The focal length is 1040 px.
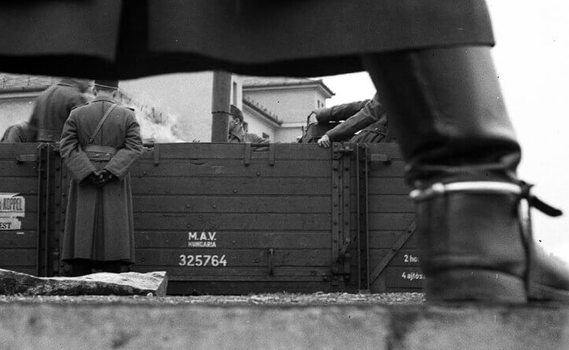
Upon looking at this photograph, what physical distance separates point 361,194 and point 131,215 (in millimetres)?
1952

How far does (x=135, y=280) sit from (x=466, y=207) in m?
4.32

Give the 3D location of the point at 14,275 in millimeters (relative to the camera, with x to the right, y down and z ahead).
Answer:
(-1326, 494, 5125)

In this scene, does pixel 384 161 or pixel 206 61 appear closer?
pixel 206 61

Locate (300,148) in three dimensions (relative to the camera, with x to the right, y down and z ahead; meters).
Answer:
(0.14, -0.23, 9.01)

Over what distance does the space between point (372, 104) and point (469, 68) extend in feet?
26.8

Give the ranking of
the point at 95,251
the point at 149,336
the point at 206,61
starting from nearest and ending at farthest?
the point at 149,336 → the point at 206,61 → the point at 95,251

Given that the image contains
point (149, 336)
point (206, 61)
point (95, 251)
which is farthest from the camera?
point (95, 251)

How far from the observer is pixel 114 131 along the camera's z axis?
8.40m

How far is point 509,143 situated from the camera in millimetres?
1629

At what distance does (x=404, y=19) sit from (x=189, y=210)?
289 inches

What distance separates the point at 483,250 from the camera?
160 cm

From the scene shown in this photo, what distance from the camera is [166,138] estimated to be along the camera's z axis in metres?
26.2

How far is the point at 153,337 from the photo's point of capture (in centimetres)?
142

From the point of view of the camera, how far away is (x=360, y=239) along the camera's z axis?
8837 millimetres

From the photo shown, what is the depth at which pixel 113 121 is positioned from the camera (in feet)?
27.5

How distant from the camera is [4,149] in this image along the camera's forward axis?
8.99 meters

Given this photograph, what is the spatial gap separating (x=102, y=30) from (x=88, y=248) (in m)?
6.70

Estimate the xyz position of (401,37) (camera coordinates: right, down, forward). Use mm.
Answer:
(181, -214, 1608)

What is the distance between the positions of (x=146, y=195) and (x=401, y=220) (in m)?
2.18

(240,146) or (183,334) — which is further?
(240,146)

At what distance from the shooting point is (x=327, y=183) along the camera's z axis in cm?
895

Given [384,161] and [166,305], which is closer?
[166,305]
